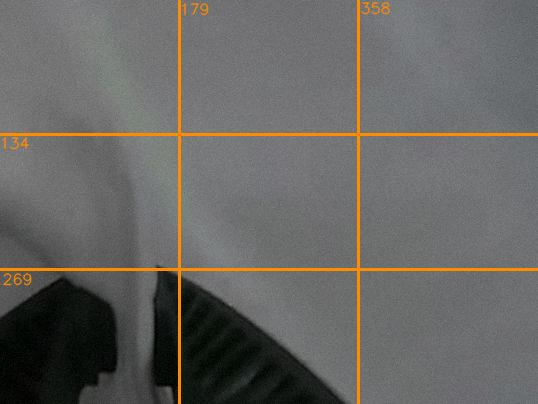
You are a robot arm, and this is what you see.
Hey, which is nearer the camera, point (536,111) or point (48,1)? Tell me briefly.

Point (48,1).

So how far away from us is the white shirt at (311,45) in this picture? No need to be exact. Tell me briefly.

About 14 centimetres from the camera.

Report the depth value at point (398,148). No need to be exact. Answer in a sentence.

I'd estimate 15 centimetres.

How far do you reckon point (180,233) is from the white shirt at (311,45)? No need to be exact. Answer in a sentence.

It comes to 4 centimetres.

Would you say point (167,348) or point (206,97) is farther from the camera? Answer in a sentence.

Point (206,97) is farther.

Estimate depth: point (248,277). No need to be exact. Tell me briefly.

About 15 centimetres.

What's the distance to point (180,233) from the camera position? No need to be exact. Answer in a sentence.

Point (180,233) sits about 14 centimetres away.

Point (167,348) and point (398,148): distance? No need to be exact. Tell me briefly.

6 centimetres

